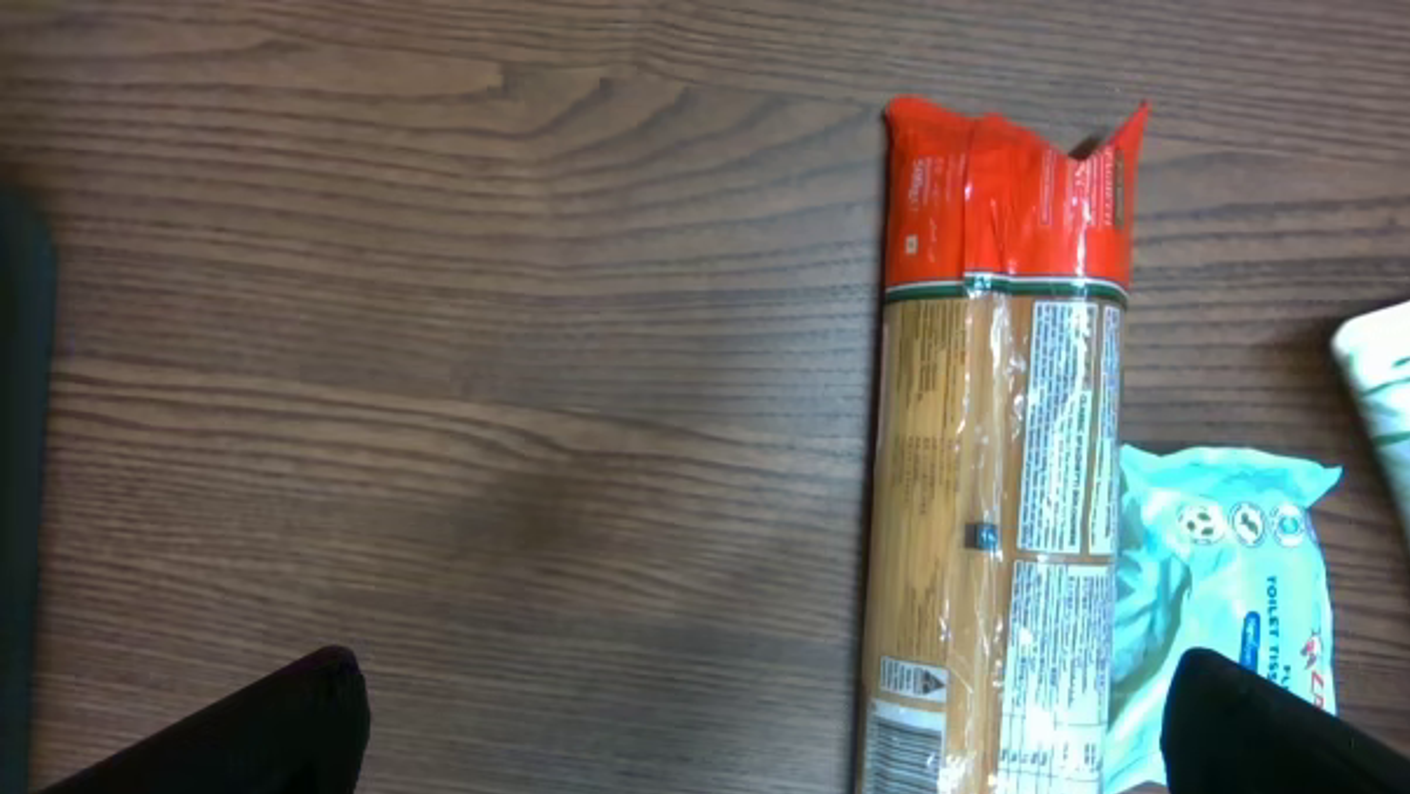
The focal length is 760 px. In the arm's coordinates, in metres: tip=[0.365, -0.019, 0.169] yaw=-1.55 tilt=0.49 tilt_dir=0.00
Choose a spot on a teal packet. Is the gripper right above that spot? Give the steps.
Teal packet: at (1221, 577)
Spot straight below the gripper: (746, 532)
Gap right in the image ≈ 0.153 m
Gap up in the image ≈ -0.009 m
Image right, in the arm's axes = (cos(yaw), sin(yaw)) = (cos(-1.55), sin(-1.55)) = (0.021, -1.000)
Image up, in the arm's axes = (-sin(yaw), cos(yaw)) = (1.000, 0.021)
Move = gap right × image right + gap up × image up = 0.153 × (0.021, -1.000) + (-0.009) × (1.000, 0.021) = (-0.006, -0.153) m
New position = tip + move = (0.365, -0.019) + (-0.006, -0.153) = (0.359, -0.172) m
Length of the move = √((-0.006)² + (-0.153)²) = 0.153 m
Lined up (within 0.02 m)? 0.153 ≥ 0.02, so no
